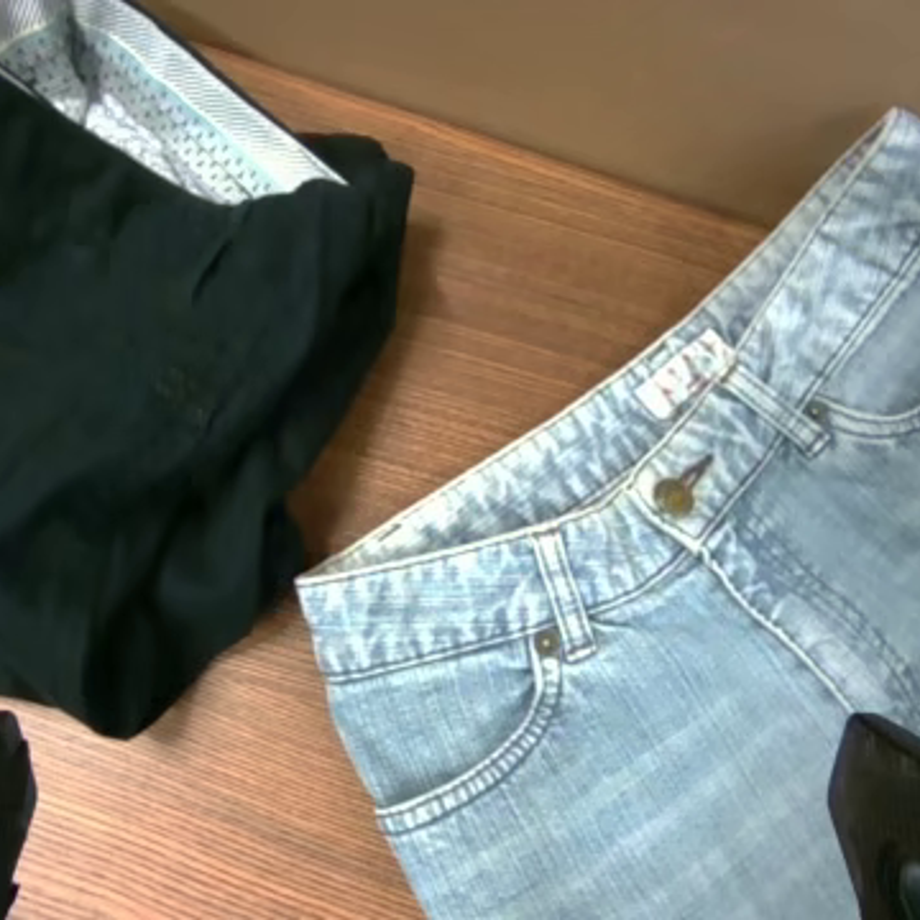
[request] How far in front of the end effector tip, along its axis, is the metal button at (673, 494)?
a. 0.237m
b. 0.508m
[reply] a. 0.237m
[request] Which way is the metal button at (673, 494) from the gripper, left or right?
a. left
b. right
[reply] b. right
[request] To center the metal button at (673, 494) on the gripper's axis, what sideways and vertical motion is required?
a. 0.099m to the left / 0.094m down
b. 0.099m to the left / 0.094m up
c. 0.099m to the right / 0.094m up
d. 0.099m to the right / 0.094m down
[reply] d. 0.099m to the right / 0.094m down
